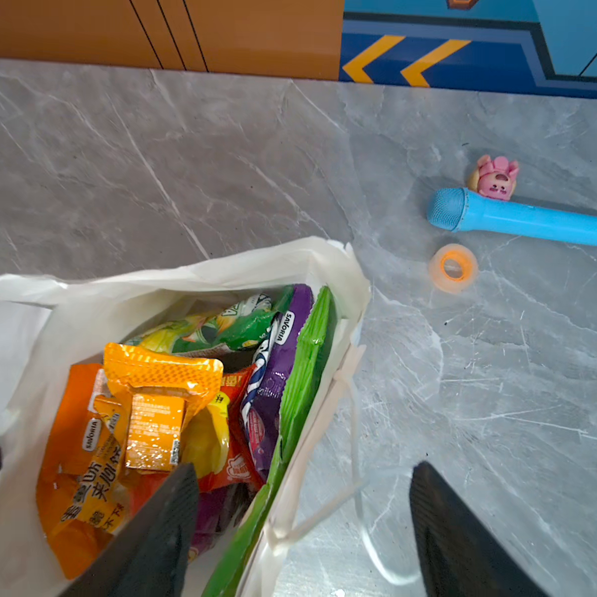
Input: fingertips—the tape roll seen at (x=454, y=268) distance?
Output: 0.365 m
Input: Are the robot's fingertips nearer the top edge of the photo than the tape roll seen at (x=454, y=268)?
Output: no
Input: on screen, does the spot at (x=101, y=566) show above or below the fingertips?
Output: below
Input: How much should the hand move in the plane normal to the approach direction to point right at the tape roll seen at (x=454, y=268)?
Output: right: 0.187 m / down: 0.072 m
